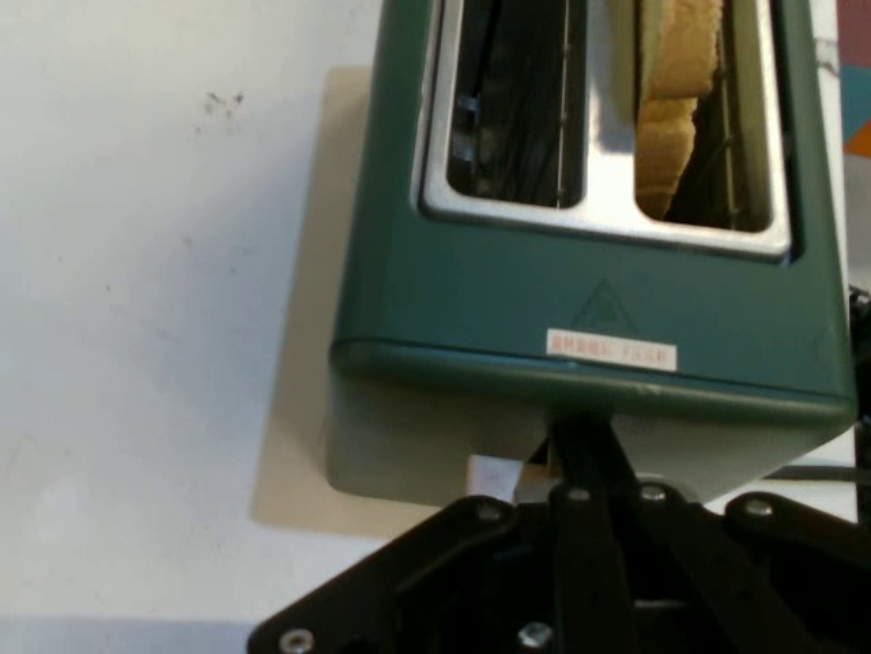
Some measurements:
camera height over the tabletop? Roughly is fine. 0.33m
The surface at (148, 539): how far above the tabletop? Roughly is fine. 0.00m
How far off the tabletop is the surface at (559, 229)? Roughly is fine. 0.16m
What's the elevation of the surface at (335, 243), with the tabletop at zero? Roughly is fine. 0.00m
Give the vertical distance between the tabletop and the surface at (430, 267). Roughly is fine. 0.16m
